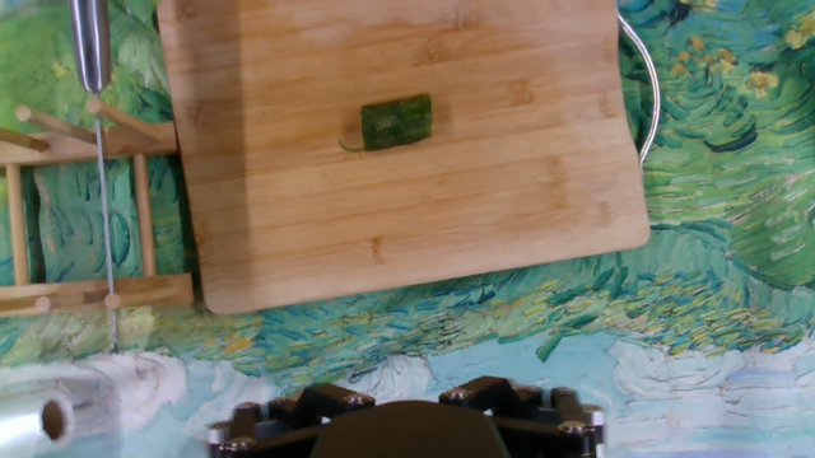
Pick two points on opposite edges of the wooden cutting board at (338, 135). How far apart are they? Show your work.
Real size ≈ 32.9 cm
Endpoints: (183, 159), (620, 93)
Apparent size = √((620 - 183)² + (159 - 93)²) = 442 px
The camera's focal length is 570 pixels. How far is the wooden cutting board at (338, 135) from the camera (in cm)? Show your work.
Depth = focal length × real size / apparent size = 570 × 32.9 / 442 = 42.4 cm
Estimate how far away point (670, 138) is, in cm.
44.9
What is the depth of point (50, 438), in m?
0.416
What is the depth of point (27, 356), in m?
0.439
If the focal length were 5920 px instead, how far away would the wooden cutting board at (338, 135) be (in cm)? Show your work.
Depth = focal length × real size / apparent size = 5920 × 32.9 / 442 = 440.7 cm
